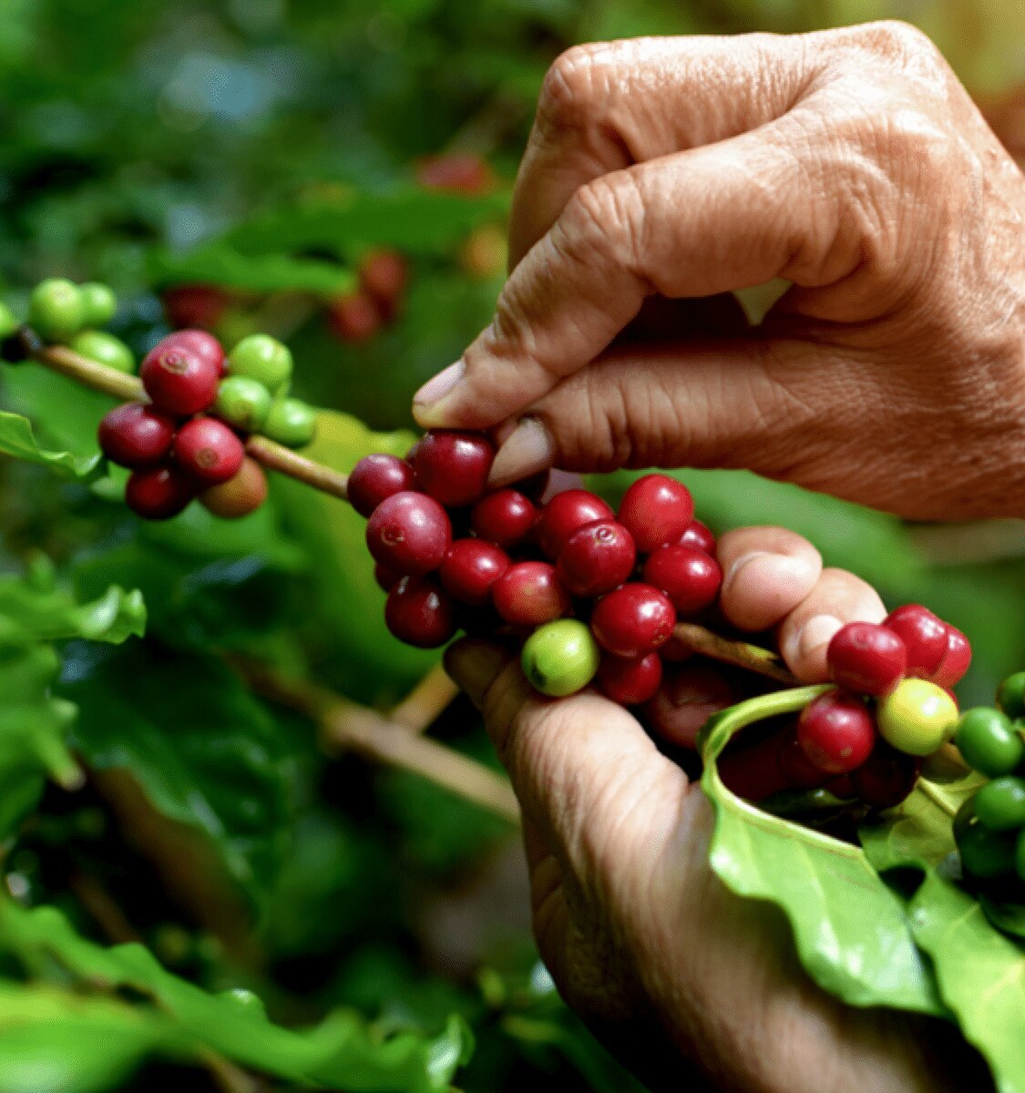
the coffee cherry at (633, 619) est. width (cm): 1.5
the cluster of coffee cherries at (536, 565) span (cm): 6.7
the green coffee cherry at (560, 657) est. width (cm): 1.3
